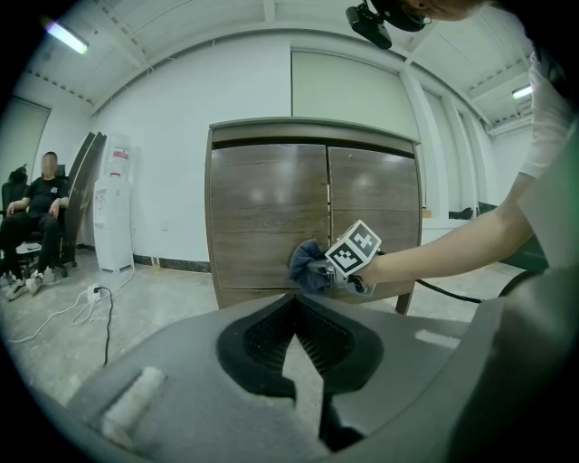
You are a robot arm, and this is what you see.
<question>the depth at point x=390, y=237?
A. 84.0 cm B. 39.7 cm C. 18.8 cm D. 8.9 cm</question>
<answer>B</answer>
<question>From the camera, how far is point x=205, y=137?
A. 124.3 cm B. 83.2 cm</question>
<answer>B</answer>
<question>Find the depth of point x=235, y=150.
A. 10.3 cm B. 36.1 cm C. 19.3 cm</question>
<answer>B</answer>
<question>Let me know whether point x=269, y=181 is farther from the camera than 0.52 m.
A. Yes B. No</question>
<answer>B</answer>
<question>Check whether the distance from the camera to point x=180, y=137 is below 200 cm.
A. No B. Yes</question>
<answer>B</answer>
